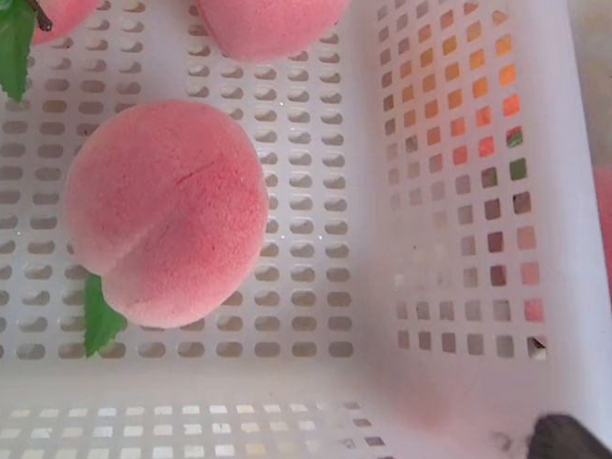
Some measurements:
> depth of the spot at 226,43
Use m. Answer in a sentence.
Seen from the camera, the spot at 226,43 lies at a depth of 0.253 meters.
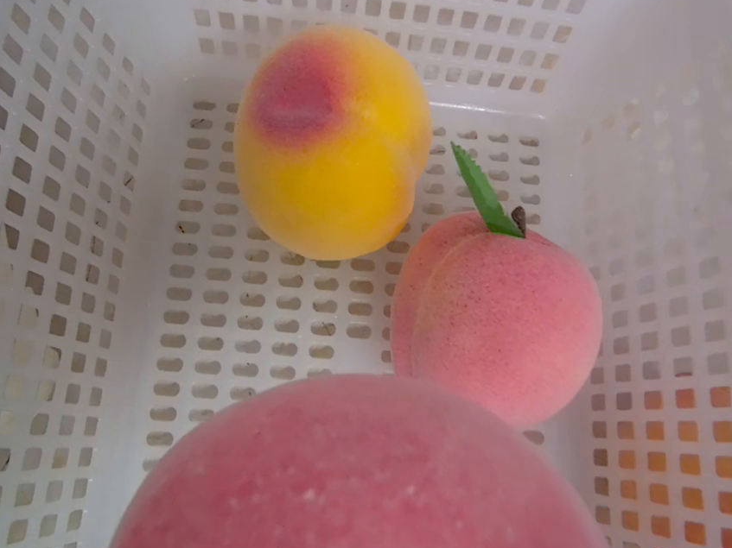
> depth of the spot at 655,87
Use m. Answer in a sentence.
Seen from the camera, the spot at 655,87 lies at a depth of 0.240 meters.
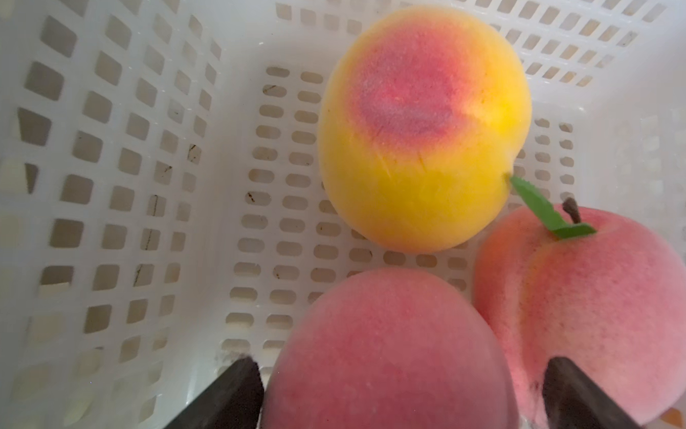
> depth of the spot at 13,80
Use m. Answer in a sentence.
Seen from the camera, the spot at 13,80 lies at a depth of 0.069 meters.
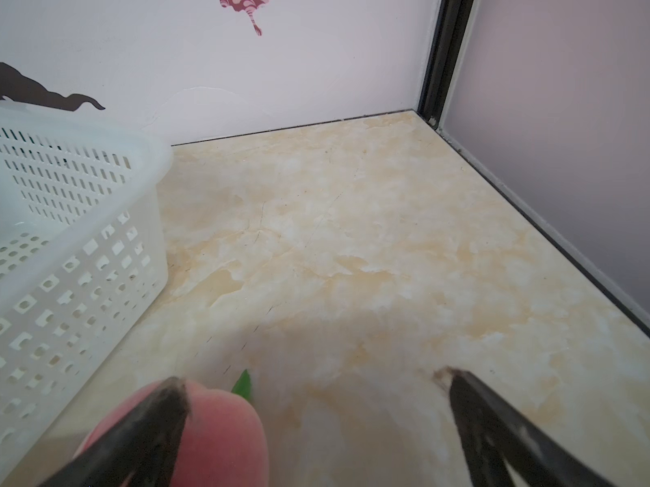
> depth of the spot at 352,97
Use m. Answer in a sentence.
Seen from the camera, the spot at 352,97 lies at a depth of 0.431 meters.
